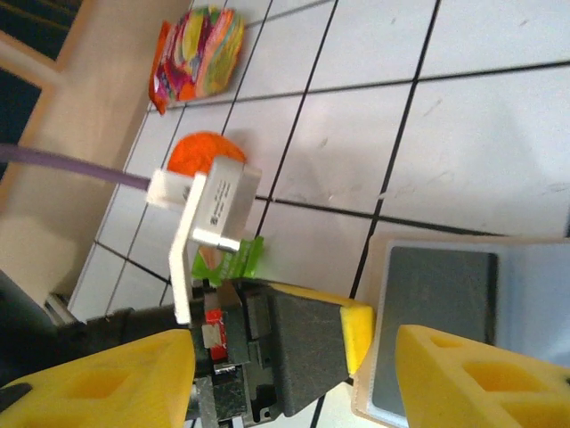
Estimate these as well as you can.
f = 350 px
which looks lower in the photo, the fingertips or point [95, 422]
point [95, 422]

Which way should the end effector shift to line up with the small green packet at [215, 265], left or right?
left

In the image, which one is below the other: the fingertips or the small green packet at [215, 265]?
the fingertips

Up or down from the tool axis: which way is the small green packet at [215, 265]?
down

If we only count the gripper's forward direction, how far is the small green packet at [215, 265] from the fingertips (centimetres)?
17.4

